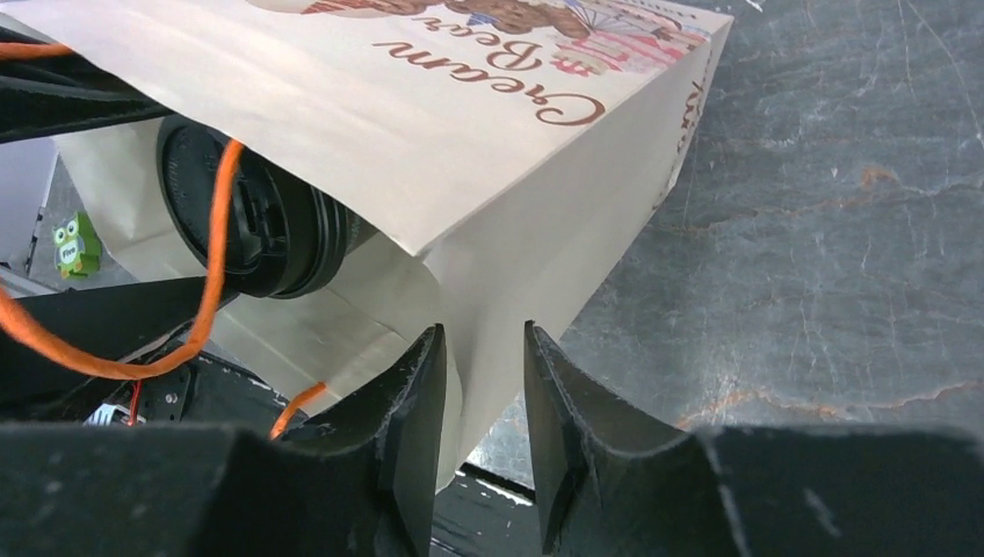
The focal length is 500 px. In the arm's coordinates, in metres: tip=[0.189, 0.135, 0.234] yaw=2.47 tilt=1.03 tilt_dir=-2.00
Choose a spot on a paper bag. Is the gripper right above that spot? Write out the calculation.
Paper bag: pixel (486, 118)
Spot straight below the gripper: (484, 336)
Gap right in the image ≈ 0.001 m
Gap up in the image ≈ 0.066 m
Image right, in the arm's axes = (cos(yaw), sin(yaw)) = (cos(2.47), sin(2.47)) = (-0.783, 0.622)
Image up, in the arm's axes = (-sin(yaw), cos(yaw)) = (-0.622, -0.783)
Move = gap right × image right + gap up × image up = 0.001 × (-0.783, 0.622) + 0.066 × (-0.622, -0.783) = (-0.042, -0.051) m
Goal = tip + move = (0.189, 0.135) + (-0.042, -0.051) = (0.147, 0.084) m
Distance to move = √((-0.042)² + (-0.051)²) = 0.066 m
Lined up (within 0.02 m)? 0.066 ≥ 0.02, so no
